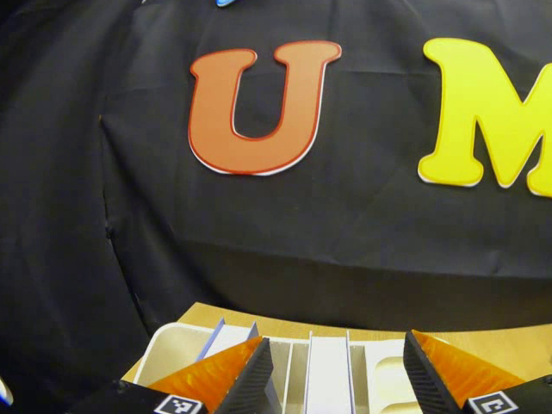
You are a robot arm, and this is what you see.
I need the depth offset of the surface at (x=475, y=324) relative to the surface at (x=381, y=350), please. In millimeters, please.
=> The surface at (x=475, y=324) is 175 millimeters farther back.
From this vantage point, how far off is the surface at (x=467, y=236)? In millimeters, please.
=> Estimated at 376 millimeters.
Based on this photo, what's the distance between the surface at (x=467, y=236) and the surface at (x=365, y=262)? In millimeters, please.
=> Roughly 189 millimeters.
